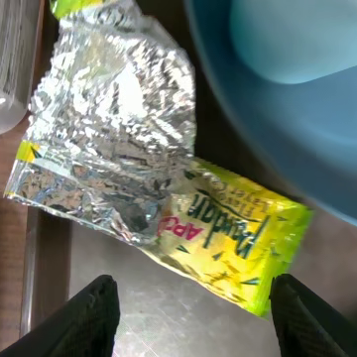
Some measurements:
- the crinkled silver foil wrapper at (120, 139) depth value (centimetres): 12
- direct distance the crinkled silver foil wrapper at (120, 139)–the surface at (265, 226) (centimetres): 8
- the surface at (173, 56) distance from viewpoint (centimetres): 11
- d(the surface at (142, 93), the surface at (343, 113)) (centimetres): 11
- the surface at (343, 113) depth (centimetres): 16
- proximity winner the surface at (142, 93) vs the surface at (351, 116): surface at (142, 93)
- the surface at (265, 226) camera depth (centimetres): 15
